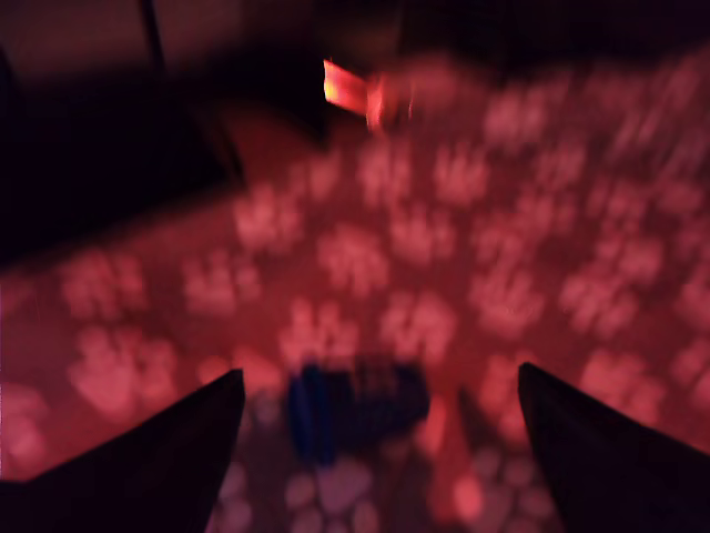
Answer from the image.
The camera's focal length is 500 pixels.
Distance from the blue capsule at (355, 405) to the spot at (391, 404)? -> 0.013 m
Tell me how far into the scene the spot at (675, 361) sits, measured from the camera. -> 0.209 m
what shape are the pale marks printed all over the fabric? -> paw prints
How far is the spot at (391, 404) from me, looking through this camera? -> 0.164 m
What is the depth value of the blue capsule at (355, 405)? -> 0.158 m
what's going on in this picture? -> in dim red light, a gripper's two dark fingers are on either side of a small dark blue object lying on a paw-print cloth.
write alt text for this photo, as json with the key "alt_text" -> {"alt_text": "blurry, red-lit view of a dark blue object between two gripper fingers on paw-print fabric"}
